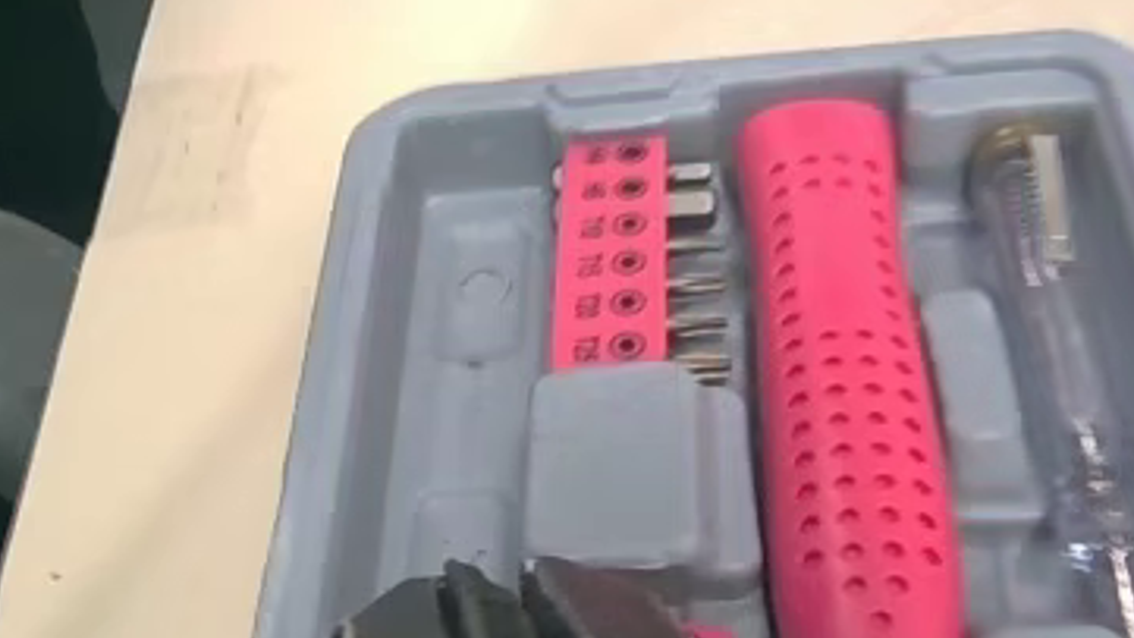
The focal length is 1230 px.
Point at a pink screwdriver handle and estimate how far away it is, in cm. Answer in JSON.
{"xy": [862, 510], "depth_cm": 14.3}
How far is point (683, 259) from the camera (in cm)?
17.9
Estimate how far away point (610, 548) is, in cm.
14.7
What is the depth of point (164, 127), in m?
0.24
